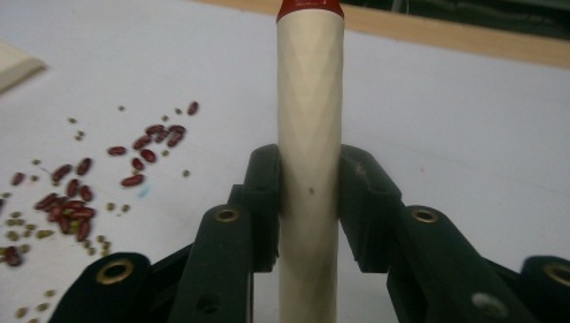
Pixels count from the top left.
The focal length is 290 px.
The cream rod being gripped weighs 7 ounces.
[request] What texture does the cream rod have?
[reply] It has a faceted, diamond-like pattern on its surface.
[request] Distance from camera: which is greater, point [227, 237] or point [161, 109]? Tell me briefly.
[reply] Point [161, 109] is the more distant one.
[request] Measured from the camera, is the spot located at [309, 167] farther than point [253, 86]? Write 1 for yes and 0 for no.
[reply] 0
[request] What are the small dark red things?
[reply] They are dark red beans that look like kidney beans.
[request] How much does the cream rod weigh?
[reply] 7 ounces
[request] Find the distance between point [243, 241] and the camera. Tell me briefly.
[reply] 2.5 in or so.
[request] Work out how far point [477, 167] is from the camera's viewpoint. Tell me briefly.
[reply] Approximately 8.5 in.
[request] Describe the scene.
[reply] A dark gripper holds an upright cream-coloured rod with a red top over a whitish surface. Dark red beans and smaller greenish ones are scattered on the left, and a tan strip runs along the back.
